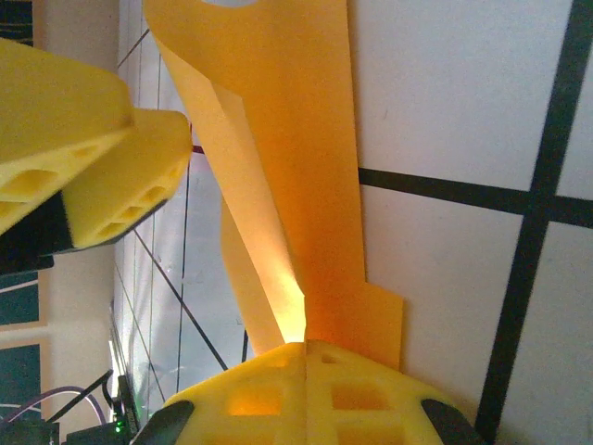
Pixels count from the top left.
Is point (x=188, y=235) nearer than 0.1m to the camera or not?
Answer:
No.
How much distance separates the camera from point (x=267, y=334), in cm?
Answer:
13.3cm.
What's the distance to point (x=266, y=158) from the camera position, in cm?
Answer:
10.9cm.
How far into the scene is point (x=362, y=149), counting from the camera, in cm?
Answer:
9.2cm.
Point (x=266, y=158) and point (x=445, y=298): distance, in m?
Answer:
0.063m.
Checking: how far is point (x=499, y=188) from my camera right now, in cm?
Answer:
6.3cm.
